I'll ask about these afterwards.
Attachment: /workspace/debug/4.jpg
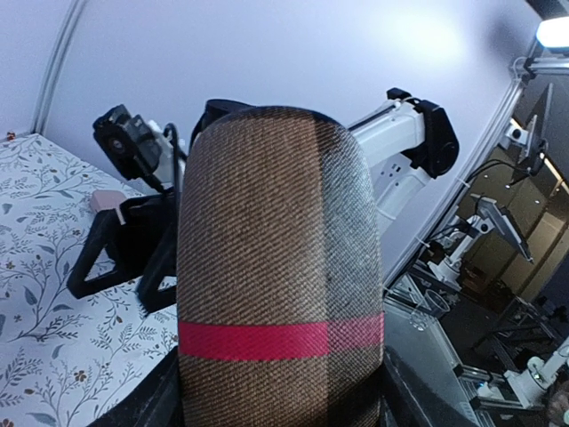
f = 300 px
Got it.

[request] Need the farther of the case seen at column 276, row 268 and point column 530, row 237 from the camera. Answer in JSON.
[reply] {"result": "point column 530, row 237"}
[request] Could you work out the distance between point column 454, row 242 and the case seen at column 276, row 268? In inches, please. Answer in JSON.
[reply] {"result_in": 55.2}
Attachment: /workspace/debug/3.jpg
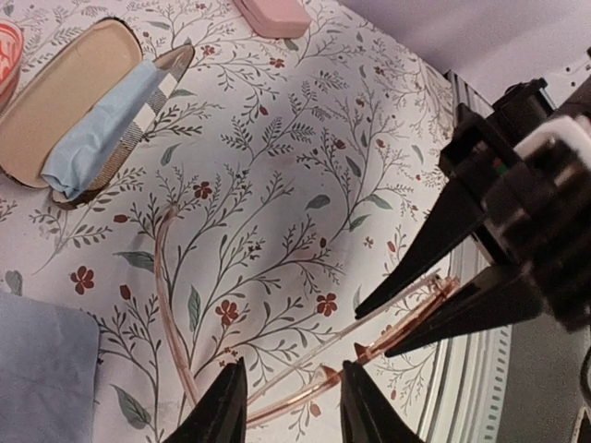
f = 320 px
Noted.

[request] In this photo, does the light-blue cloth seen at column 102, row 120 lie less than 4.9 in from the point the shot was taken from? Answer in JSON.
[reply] {"result": false}
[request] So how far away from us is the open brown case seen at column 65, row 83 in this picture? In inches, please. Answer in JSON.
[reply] {"result_in": 6.9}
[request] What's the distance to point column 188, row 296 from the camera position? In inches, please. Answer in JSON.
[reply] {"result_in": 7.4}
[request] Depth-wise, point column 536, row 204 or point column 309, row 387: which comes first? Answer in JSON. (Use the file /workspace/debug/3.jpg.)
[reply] {"result": "point column 536, row 204"}
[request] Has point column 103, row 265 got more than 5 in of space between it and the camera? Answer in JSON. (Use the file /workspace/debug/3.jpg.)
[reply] {"result": true}
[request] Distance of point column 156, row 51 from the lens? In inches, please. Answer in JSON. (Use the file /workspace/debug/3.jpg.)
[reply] {"result_in": 10.1}
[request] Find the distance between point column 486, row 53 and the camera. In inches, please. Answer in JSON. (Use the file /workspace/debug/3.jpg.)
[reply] {"result_in": 18.4}
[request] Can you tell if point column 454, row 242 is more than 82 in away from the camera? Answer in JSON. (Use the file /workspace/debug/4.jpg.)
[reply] {"result": false}
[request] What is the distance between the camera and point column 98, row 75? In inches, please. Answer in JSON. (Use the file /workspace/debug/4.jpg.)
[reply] {"result_in": 22.9}
